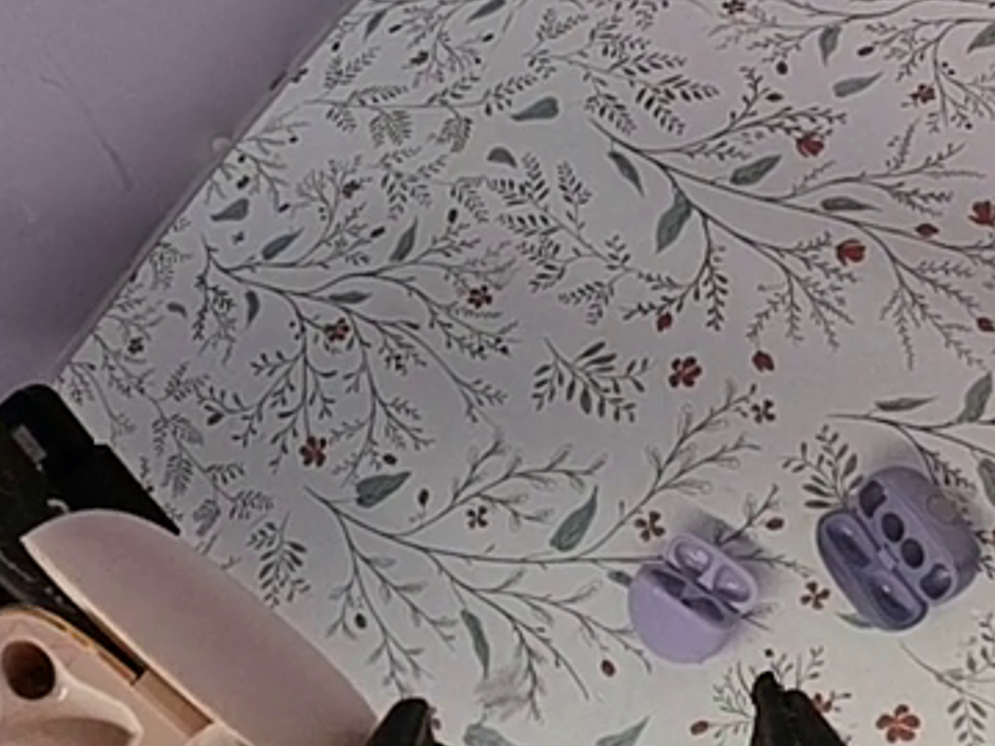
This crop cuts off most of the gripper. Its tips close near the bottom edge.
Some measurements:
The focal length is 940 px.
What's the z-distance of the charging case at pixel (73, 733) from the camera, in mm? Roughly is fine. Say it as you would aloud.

Ninety millimetres.

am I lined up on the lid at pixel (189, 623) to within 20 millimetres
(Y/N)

N.

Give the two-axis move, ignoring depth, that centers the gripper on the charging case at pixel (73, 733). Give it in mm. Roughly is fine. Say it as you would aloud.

Sixty-two millimetres to the left, two millimetres down.

